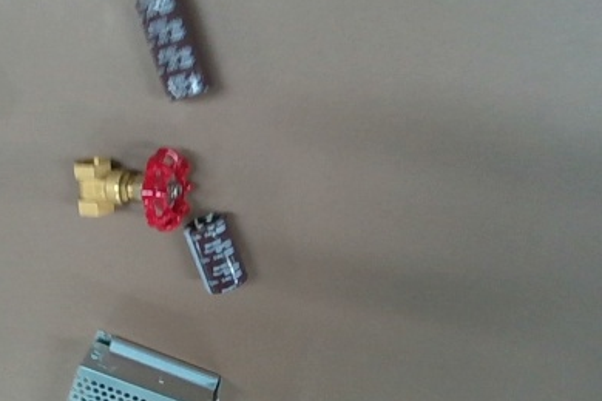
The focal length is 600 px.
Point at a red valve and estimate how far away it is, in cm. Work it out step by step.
Position in the image: (165, 178)
Edges: (161, 230), (172, 149)
Size in the image = sqrt((172 - 161)^2 + (230 - 149)^2) = 82 px
Actual size: about 5.0 cm
Depth = focal length * actual size / size in the image = 600 * 5.0 / 82 = 36.6 cm
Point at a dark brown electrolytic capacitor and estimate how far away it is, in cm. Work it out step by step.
Position in the image: (162, 8)
Edges: (152, 49), (192, 38)
Size in the image = sqrt((192 - 152)^2 + (49 - 38)^2) = 41 px
Actual size: about 2.4 cm
Depth = focal length * actual size / size in the image = 600 * 2.4 / 41 = 35.1 cm
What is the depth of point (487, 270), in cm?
39.6
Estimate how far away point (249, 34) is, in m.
0.36
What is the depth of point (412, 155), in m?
0.38
